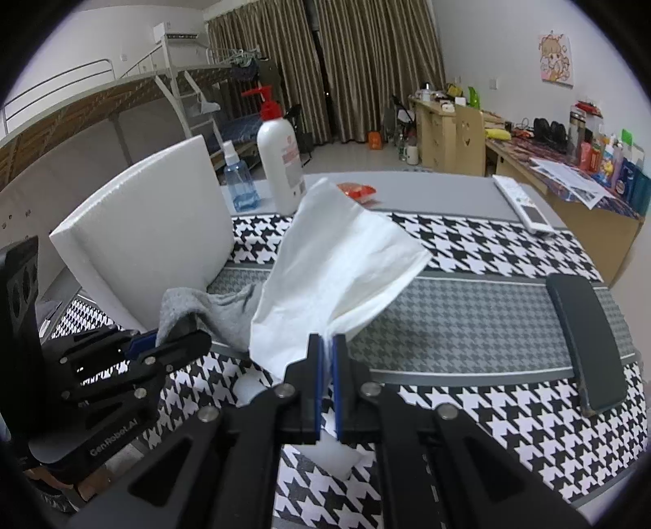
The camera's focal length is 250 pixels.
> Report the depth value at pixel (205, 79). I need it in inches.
81.3 in.
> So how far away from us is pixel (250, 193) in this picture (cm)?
40.7 cm.
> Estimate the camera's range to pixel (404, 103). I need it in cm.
275.0 cm.
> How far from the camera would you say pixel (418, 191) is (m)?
0.373 m.
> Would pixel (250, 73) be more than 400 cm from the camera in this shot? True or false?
False.
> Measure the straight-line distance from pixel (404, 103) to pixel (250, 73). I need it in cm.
208.4 cm.
